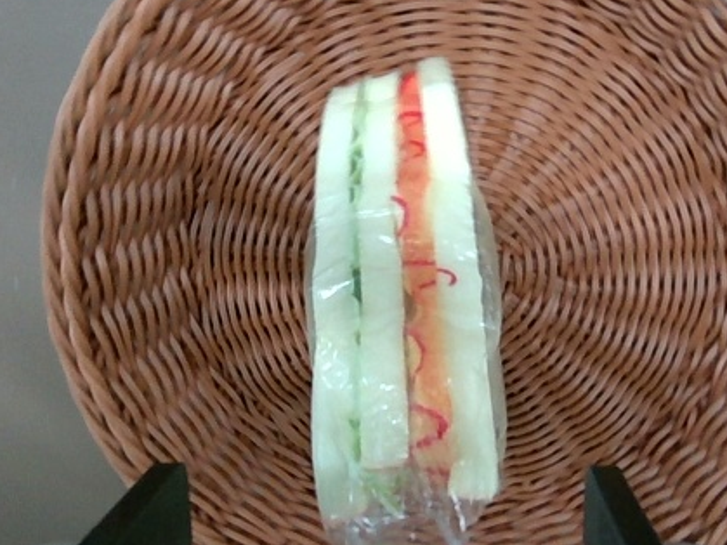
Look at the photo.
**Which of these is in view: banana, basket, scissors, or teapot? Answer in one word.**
Basket

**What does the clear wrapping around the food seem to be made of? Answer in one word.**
Plastic

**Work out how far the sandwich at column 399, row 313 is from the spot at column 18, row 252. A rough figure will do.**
21 centimeters

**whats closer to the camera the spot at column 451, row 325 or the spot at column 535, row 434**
The spot at column 451, row 325

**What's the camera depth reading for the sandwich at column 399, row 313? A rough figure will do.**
18 centimeters

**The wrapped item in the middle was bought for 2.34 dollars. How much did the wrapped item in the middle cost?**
2.34 dollars

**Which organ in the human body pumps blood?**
The heart

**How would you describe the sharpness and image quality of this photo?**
The photo is slightly soft and grainy, but the main objects are still easy to make out.

